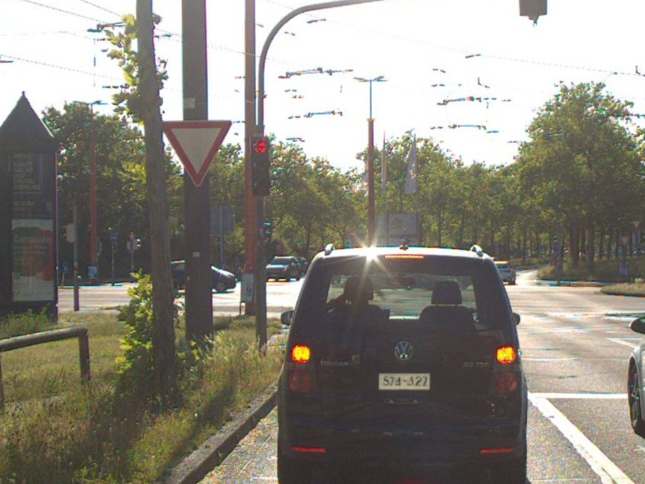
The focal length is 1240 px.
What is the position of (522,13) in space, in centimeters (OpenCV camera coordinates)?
(273, -297, 1675)

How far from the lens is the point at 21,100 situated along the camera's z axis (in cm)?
3094

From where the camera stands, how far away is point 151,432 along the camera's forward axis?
8794 millimetres

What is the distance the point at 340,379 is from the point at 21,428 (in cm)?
264

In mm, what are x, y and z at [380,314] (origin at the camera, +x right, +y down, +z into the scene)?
(461, 556, 9856)

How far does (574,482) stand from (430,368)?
156cm

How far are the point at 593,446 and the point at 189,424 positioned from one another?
11.3 ft

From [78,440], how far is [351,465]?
1.99 metres

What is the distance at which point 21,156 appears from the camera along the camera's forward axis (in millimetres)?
30410

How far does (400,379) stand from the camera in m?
7.85

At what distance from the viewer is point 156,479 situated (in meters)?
8.08

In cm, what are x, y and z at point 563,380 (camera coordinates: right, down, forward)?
(324, 178, 1648)

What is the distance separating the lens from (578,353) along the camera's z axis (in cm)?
2190

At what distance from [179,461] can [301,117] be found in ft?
82.4

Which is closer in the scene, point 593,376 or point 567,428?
point 567,428

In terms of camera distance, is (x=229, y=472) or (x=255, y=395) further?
(x=255, y=395)

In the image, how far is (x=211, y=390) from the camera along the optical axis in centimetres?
1293

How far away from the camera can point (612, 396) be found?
14378 mm

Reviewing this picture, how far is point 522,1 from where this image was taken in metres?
16.8

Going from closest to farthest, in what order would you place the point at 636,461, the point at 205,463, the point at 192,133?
1. the point at 205,463
2. the point at 636,461
3. the point at 192,133

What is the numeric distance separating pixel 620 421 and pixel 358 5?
7.89 meters

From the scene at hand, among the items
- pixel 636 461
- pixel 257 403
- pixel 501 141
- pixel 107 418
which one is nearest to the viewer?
pixel 636 461

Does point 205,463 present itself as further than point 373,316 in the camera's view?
No
